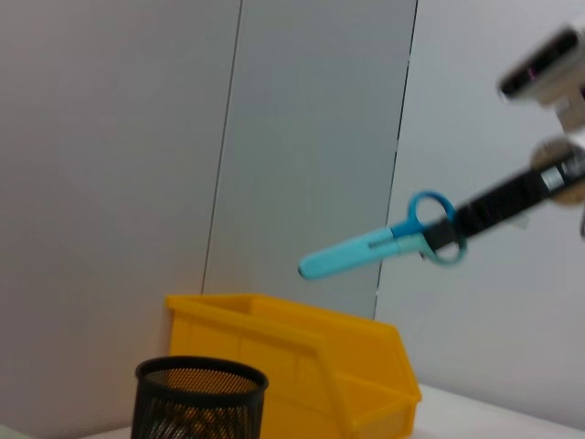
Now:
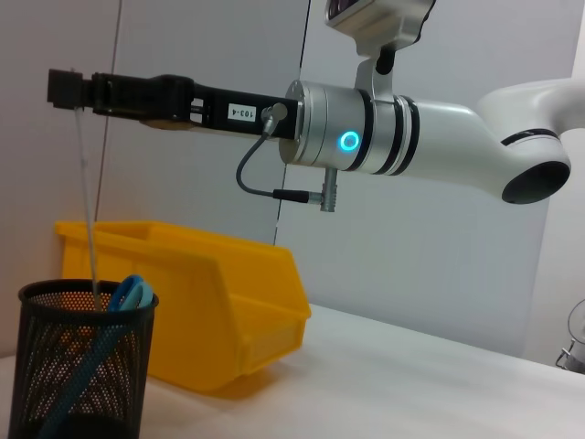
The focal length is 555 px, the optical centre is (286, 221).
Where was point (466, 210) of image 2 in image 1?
out of view
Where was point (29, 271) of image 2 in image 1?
[141, 343]
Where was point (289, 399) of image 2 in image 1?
out of view
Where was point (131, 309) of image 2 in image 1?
[242, 391]
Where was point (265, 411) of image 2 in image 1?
out of view
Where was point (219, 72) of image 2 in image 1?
[321, 147]
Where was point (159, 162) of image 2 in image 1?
[262, 235]
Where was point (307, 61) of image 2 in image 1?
[406, 132]
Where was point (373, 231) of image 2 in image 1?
[482, 306]
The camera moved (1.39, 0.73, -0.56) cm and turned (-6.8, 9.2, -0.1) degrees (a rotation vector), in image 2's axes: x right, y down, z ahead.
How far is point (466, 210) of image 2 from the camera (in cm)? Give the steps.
Match in image 1: out of view, so can't triangulate
Depth ≈ 78.8 cm
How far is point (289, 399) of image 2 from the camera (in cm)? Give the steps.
Match in image 1: out of view, so can't triangulate
Depth ≈ 48.9 cm
